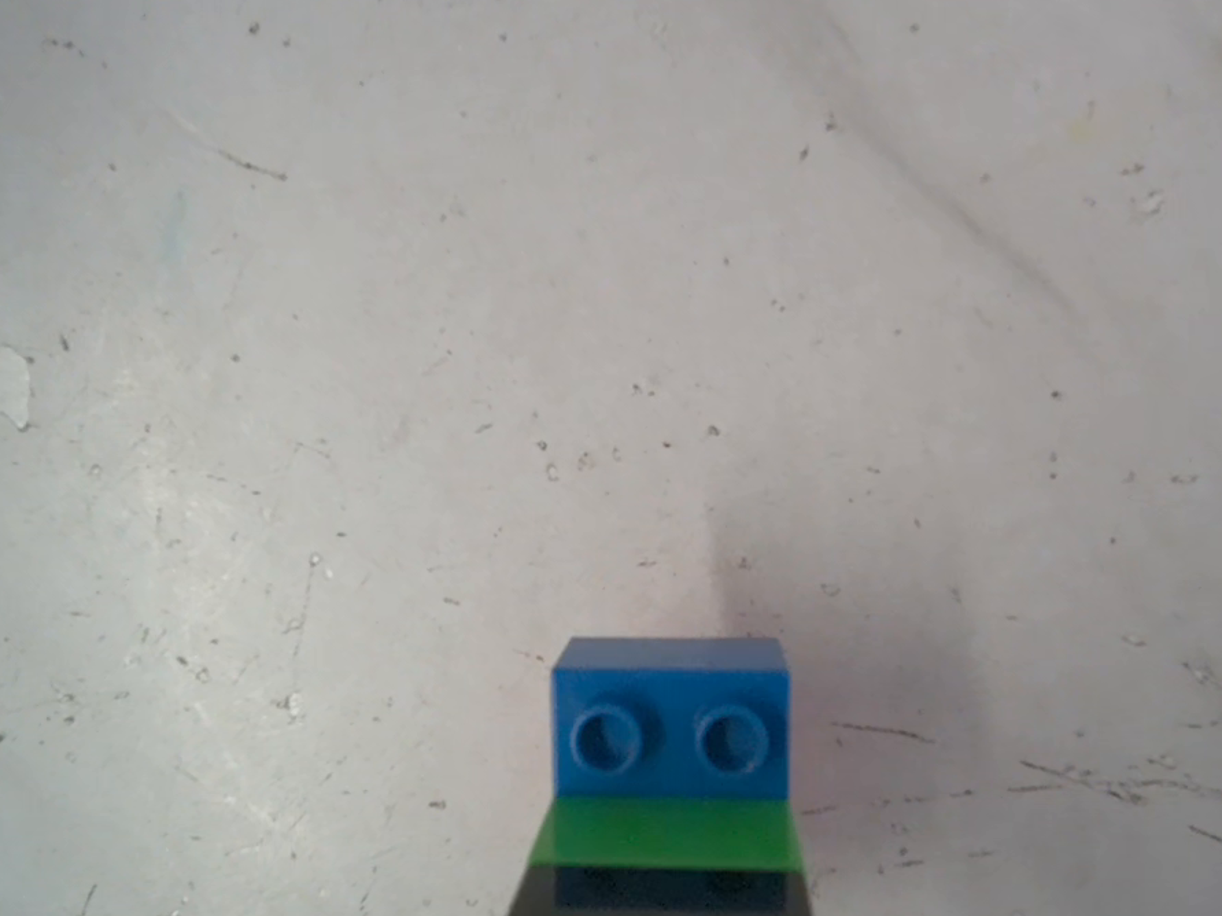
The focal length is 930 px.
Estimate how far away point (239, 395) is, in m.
0.173
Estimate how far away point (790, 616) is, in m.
0.176
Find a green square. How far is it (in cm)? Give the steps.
Location: (601, 831)
Edges: (541, 830), (796, 837)
Size in the image = √((796 − 541)² + (837 − 830)²) = 255 px
Real size ≈ 3.0 cm
Depth = focal length × real size ÷ size in the image = 930 × 3.0 ÷ 255 = 10.9 cm
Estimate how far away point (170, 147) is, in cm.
16.8
